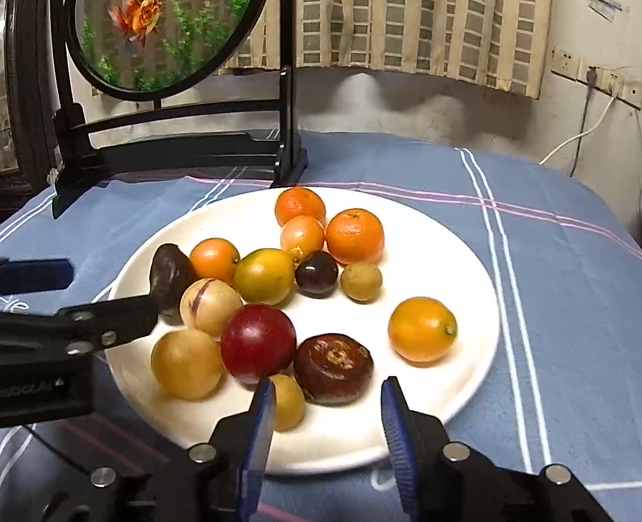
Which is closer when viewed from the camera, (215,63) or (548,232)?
(548,232)

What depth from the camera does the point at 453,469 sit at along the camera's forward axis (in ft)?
0.214

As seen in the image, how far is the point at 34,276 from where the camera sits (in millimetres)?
145

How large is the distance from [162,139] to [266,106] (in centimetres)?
15.5

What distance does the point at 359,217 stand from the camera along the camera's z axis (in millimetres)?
257

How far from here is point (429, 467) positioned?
0.230ft

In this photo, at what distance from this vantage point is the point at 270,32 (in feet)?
2.369

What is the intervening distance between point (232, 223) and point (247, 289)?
10.5 cm

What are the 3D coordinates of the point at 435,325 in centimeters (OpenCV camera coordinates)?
(6.0, 3.3, 17.4)

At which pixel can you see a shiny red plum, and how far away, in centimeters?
(257, 341), 16.5 centimeters

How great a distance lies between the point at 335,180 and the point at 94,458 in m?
0.353

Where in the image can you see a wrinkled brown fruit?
[332, 367]

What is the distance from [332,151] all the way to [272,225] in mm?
214

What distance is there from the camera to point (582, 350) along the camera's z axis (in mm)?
185

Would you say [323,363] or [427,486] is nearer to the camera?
[427,486]

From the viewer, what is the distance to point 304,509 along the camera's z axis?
12.8 cm

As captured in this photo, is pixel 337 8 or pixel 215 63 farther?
pixel 337 8

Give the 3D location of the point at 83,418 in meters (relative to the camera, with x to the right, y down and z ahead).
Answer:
(-0.145, 0.090, 0.158)

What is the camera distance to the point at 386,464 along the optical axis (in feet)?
0.479
